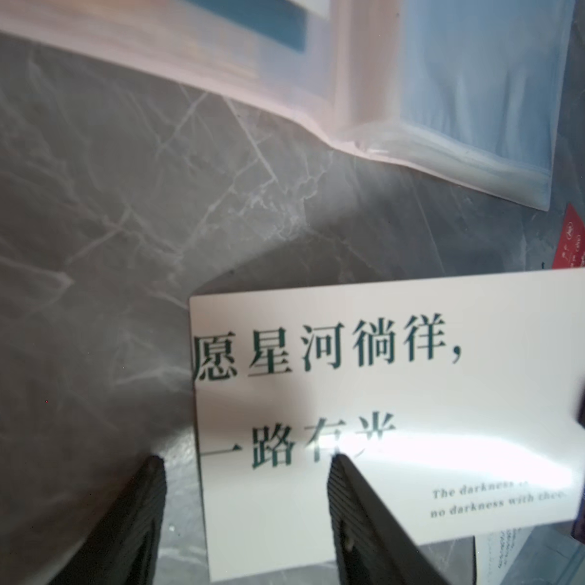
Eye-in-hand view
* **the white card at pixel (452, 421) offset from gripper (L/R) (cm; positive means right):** 7.1
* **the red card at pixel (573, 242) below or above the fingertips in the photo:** above
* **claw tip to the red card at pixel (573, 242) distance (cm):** 36.6
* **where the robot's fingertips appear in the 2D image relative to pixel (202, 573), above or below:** above
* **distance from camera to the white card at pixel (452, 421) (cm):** 11.4
